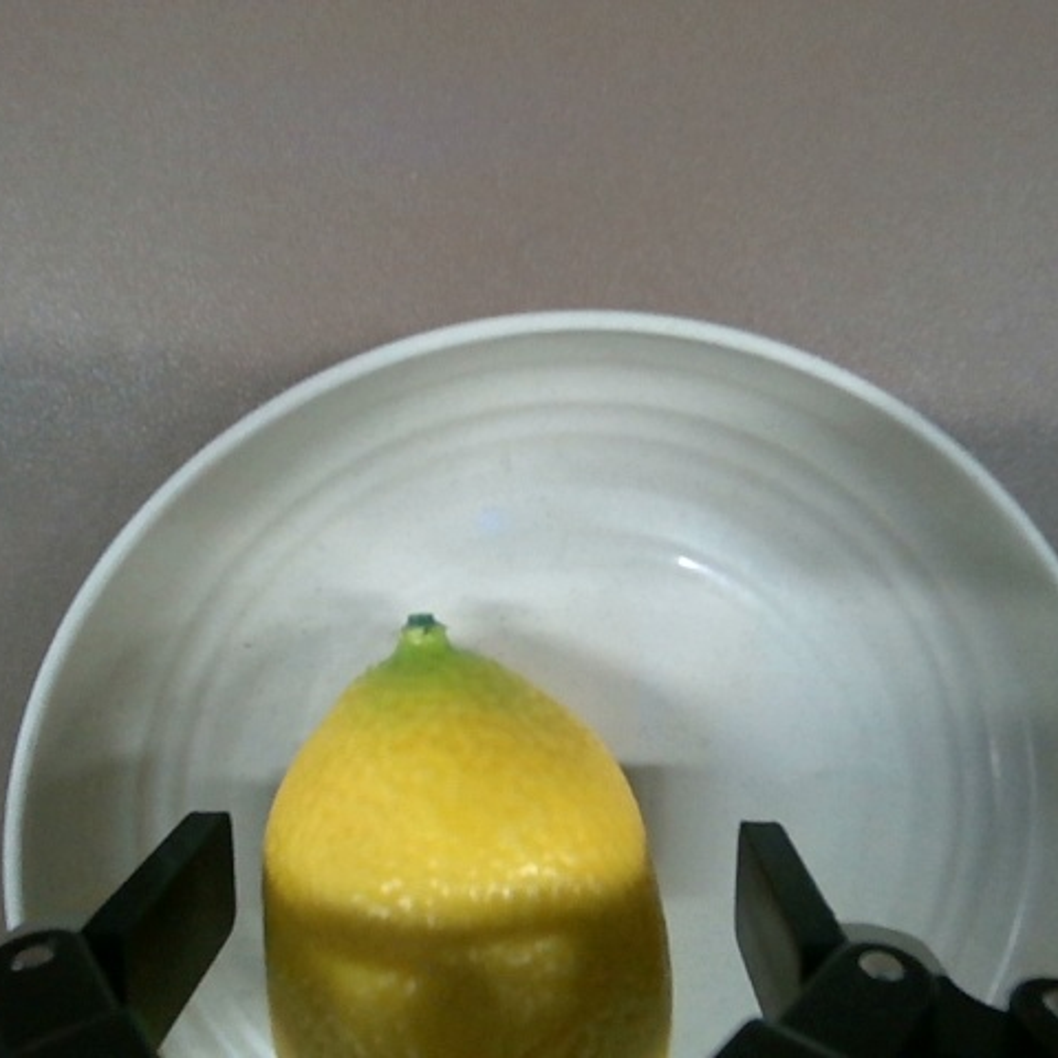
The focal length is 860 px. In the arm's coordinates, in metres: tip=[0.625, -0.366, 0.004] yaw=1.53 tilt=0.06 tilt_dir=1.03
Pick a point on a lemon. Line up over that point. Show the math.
Lemon: pixel (461, 902)
Where the gripper would land: (486, 861)
Gap right in the image ≈ -0.003 m
Gap up in the image ≈ 0.018 m (measured in the arm's xy plane; from this camera angle, the point appears below the landing spot)
Image right, in the arm's axes = (cos(yaw), sin(yaw)) = (cos(1.53), sin(1.53)) = (0.041, 0.999)
Image up, in the arm's axes = (-sin(yaw), cos(yaw)) = (-0.999, 0.041)
Move = gap right × image right + gap up × image up = -0.003 × (0.041, 0.999) + 0.018 × (-0.999, 0.041) = (-0.018, -0.002) m
Goal = tip + move = (0.625, -0.366) + (-0.018, -0.002) = (0.607, -0.368) m
Distance to move = √((-0.018)² + (-0.002)²) = 0.018 m
Lined up to begin with (within 0.02 m)? 0.018 < 0.02, so yes
